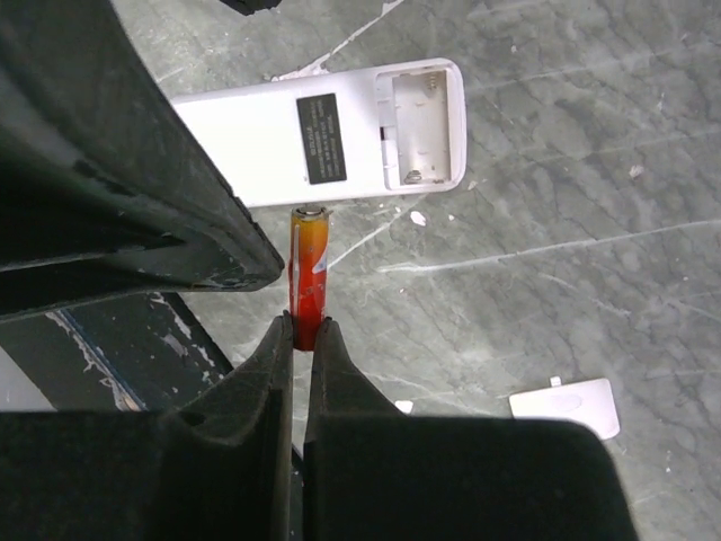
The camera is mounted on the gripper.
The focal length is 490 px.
> The reddish-orange battery near (309, 264) to point (24, 41), how far, in mm?
102
> what is distance of the reddish-orange battery near (309, 264) to the camera
Give it in mm.
130
> Checking: how far is point (687, 260) from my camera right now, in mm?
229
